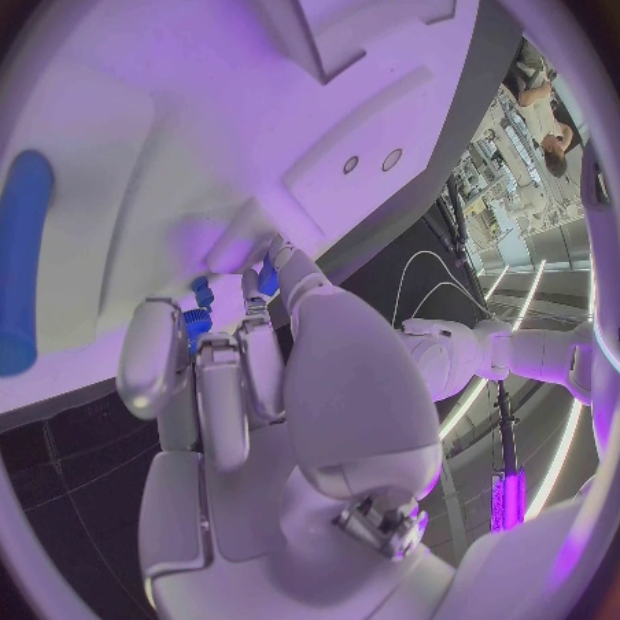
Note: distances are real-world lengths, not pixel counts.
Query: Distance between the point at [410, 143] and the point at [346, 198] please
Result: 7.2 cm.
Query: please estimate depth for the point at [310, 168]
Result: 9.4 cm.
Query: Farther one, the point at [216, 225] or the point at [346, 198]?
Result: The point at [346, 198].
